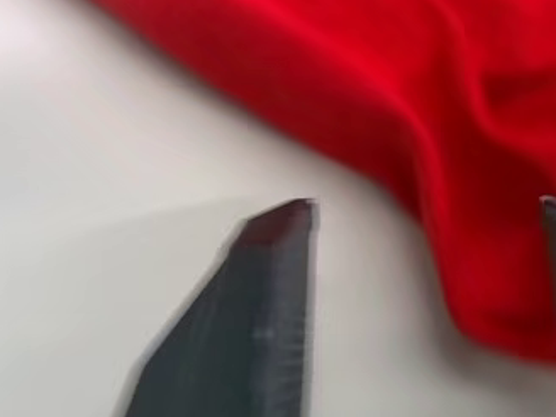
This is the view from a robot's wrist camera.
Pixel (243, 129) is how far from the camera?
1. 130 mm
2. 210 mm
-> 1
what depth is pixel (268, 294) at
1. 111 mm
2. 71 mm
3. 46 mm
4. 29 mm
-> 2
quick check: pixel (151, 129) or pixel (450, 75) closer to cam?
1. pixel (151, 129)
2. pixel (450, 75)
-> 2
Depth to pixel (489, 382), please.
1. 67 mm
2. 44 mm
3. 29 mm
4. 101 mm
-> 4
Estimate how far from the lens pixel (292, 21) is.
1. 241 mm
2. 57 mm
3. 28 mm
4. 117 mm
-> 4
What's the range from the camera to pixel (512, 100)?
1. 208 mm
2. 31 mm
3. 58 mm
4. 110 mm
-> 4
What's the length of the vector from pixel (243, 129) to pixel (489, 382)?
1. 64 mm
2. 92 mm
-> 1
